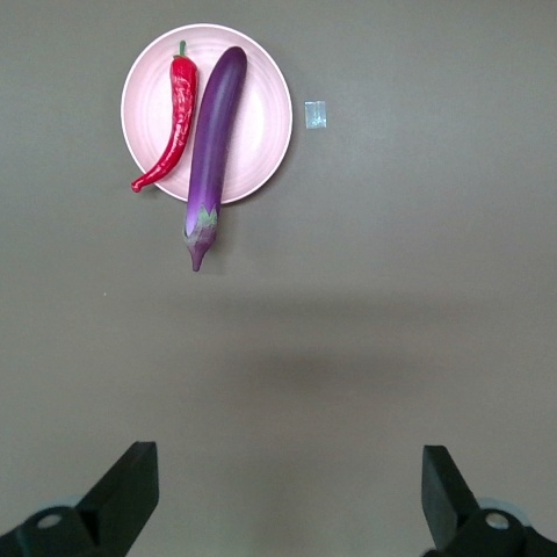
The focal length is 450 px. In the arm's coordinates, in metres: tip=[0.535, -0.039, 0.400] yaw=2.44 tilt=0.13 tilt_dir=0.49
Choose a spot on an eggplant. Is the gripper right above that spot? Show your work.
Eggplant: pixel (212, 146)
Spot straight below the gripper: (327, 266)
Error right in the picture ~ -0.122 m
Error up in the picture ~ 0.143 m
Picture right, in the arm's axes = (cos(yaw), sin(yaw)) = (cos(2.44), sin(2.44)) = (-0.764, 0.645)
Picture up, in the arm's axes = (-sin(yaw), cos(yaw)) = (-0.645, -0.764)
Move = error right * picture right + error up * picture up = -0.122 * (-0.764, 0.645) + 0.143 * (-0.645, -0.764) = (0.001, -0.188) m
Target = tip + move = (0.535, -0.039) + (0.001, -0.188) = (0.536, -0.227) m
Distance to move = sqrt(0.001**2 + (-0.188)**2) = 0.188 m
Lined up (within 0.02 m)? 0.188 >= 0.02, so no
